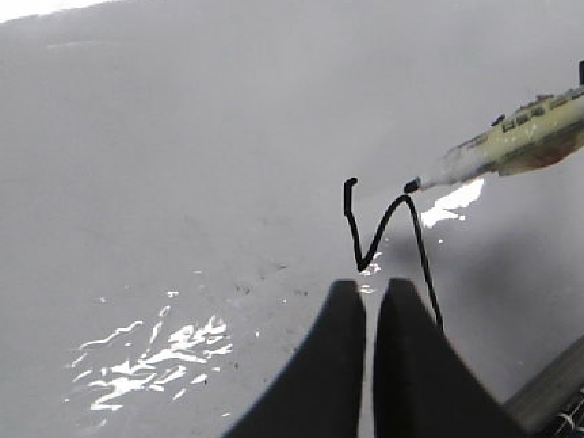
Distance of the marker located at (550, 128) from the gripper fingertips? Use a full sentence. Right now, the marker located at (550, 128) is 6.7 in from the gripper tips.
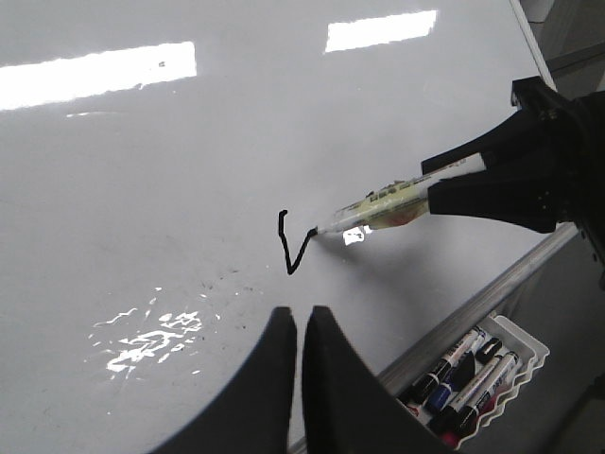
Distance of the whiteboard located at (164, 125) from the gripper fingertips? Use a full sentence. Right now, the whiteboard located at (164, 125) is 7.9 in from the gripper tips.
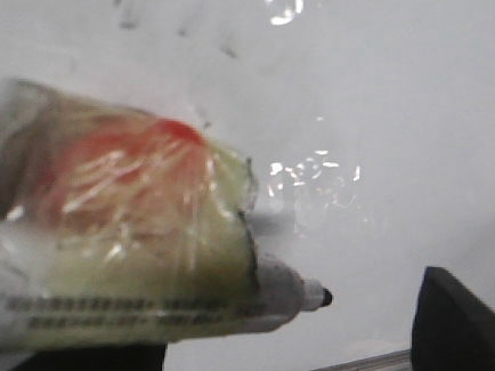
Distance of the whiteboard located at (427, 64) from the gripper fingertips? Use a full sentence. Right now, the whiteboard located at (427, 64) is 2.5 in from the gripper tips.
